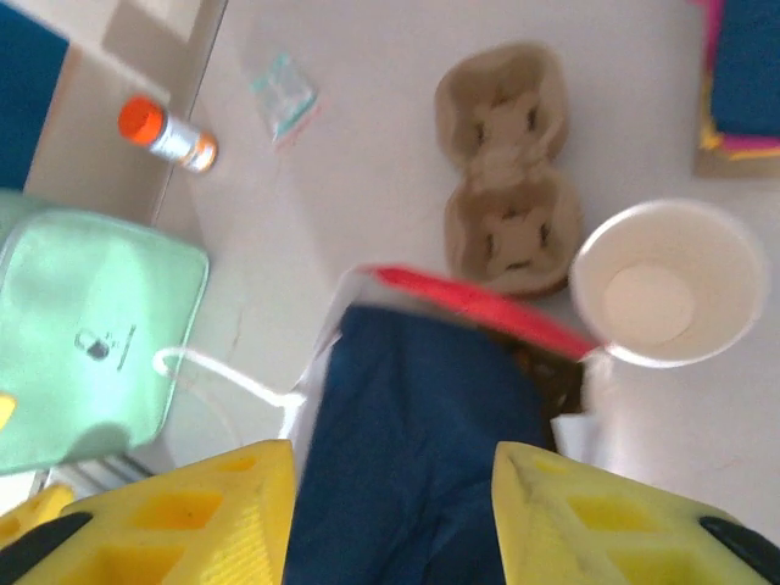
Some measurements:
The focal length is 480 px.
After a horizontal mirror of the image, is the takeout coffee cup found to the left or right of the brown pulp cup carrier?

left

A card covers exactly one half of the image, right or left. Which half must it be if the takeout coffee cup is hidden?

right

